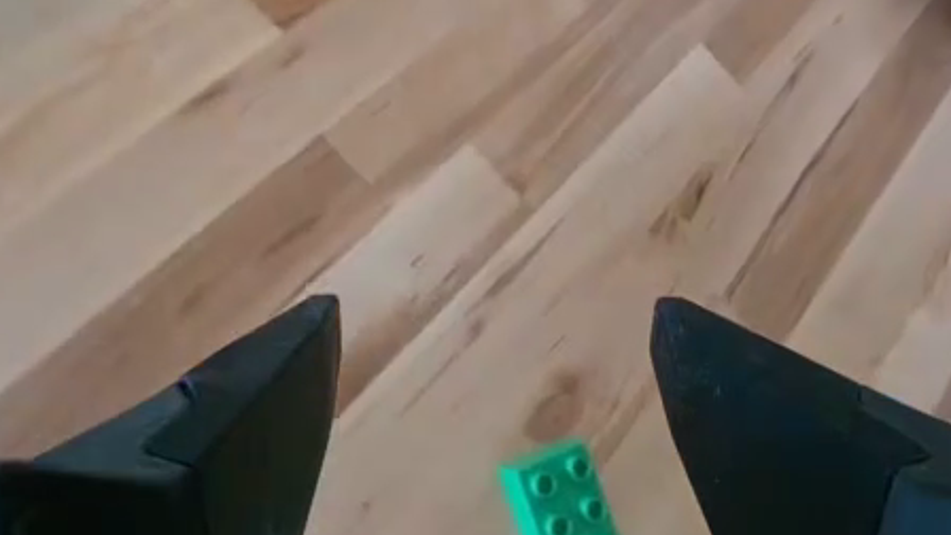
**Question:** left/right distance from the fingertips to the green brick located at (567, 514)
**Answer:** right by 3.5 cm

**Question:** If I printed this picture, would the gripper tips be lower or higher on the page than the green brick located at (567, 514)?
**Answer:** higher

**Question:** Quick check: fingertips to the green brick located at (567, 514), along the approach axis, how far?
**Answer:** roughly 10.6 cm

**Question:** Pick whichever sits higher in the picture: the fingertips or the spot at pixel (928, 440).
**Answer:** the fingertips

